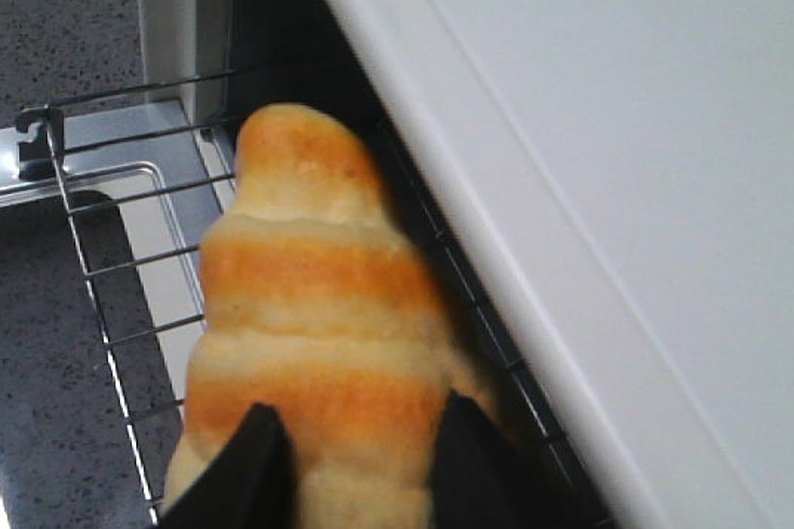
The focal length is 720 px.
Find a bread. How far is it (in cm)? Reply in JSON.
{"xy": [329, 320], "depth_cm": 10.9}
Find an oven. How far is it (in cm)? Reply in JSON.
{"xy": [616, 270], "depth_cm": 9.0}
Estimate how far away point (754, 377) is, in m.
0.086
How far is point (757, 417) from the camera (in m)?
0.084
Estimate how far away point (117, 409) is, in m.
0.268
